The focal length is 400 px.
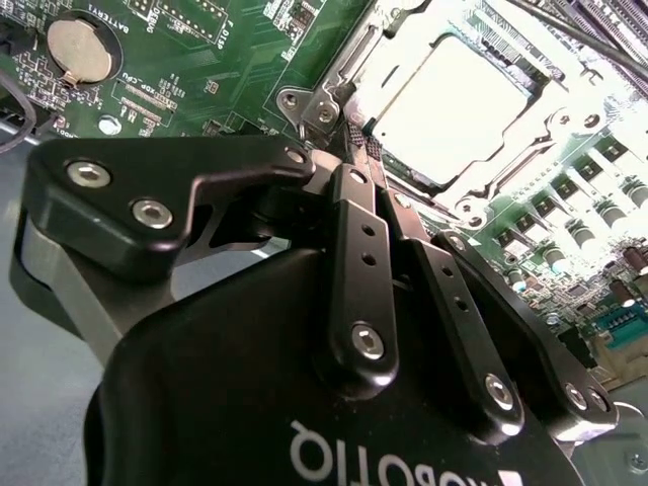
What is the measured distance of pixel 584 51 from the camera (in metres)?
0.128

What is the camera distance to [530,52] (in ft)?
0.421

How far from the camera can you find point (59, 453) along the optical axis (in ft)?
0.771

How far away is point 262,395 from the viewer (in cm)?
6.2

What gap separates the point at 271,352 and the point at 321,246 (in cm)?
4.0

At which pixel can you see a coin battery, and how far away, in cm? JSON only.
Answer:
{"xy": [78, 50], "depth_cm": 12.9}

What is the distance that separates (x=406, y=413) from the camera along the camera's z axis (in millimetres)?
71

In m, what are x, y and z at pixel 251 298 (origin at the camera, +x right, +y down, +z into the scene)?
(-0.013, 0.011, 0.076)

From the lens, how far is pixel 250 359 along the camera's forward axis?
6.5cm

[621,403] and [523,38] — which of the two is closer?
[523,38]

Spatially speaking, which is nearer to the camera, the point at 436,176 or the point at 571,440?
the point at 571,440

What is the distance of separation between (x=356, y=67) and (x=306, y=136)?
31 mm

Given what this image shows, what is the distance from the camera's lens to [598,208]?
0.169 m

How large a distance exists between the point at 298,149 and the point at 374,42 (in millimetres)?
42

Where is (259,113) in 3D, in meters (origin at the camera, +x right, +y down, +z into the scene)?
(-0.023, -0.047, 0.147)

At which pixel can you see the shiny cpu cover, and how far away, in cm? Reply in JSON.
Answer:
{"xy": [452, 109], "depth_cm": 13.6}

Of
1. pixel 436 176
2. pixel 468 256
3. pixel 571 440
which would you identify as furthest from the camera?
pixel 436 176

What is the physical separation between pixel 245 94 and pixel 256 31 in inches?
0.85

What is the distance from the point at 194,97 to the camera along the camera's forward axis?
0.474 feet
